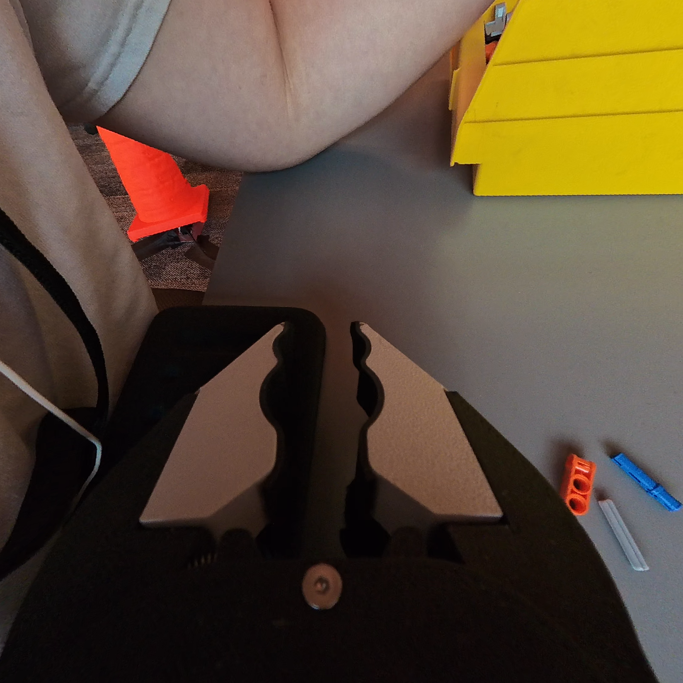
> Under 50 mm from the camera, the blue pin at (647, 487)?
No.
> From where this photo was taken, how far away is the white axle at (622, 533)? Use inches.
About 5.0 in.
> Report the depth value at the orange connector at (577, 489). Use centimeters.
About 13.2 cm.
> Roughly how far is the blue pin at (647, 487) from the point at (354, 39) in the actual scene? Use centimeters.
About 26.1 cm.
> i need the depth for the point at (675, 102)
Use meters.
About 0.165 m.
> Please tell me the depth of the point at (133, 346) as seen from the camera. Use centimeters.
About 17.6 cm.
